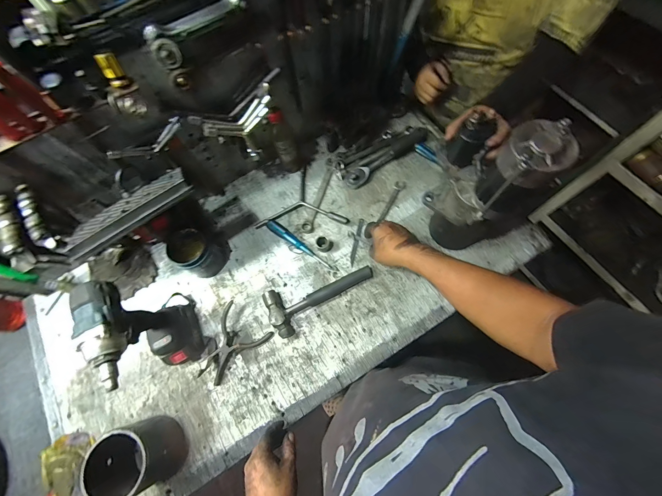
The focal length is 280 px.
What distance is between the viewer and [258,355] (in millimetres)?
613

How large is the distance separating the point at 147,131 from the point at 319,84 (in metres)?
0.375

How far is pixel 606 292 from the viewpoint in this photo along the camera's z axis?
4.069ft

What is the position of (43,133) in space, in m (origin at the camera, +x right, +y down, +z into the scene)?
(-0.425, -0.170, 0.419)

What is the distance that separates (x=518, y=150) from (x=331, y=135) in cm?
48.0

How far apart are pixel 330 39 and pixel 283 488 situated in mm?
806

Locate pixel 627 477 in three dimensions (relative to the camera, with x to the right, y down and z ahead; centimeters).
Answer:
(16.1, 12.4, 15.4)

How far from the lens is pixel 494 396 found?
25.7cm

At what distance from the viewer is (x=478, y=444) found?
22.3 centimetres

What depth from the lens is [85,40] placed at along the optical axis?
1.291ft

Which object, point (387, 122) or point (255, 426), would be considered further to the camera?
point (387, 122)

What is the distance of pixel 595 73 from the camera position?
0.947 m

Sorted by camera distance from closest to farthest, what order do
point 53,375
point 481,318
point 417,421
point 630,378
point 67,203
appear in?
1. point 630,378
2. point 417,421
3. point 481,318
4. point 67,203
5. point 53,375

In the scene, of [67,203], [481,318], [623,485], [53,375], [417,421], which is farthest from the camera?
[53,375]

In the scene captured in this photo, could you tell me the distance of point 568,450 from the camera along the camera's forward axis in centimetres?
18.0

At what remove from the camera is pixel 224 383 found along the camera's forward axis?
59.7 cm

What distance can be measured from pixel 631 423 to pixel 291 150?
0.692 m

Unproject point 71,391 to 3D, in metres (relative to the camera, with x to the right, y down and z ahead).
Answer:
(-0.564, 0.312, 0.616)

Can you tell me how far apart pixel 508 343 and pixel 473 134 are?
32.6cm

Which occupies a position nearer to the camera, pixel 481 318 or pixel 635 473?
pixel 635 473

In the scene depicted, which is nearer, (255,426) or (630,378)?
(630,378)

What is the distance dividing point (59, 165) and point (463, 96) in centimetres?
87.6

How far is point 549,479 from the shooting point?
0.175 m
